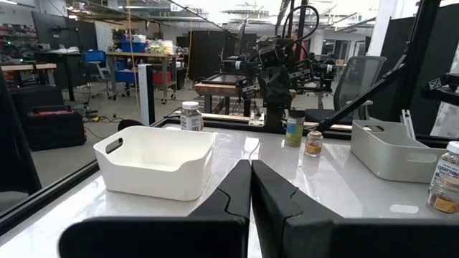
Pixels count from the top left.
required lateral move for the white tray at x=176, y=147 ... left
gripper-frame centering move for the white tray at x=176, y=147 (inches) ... 5.0 left, then 5.7 down
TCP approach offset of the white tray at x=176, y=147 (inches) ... 13.8
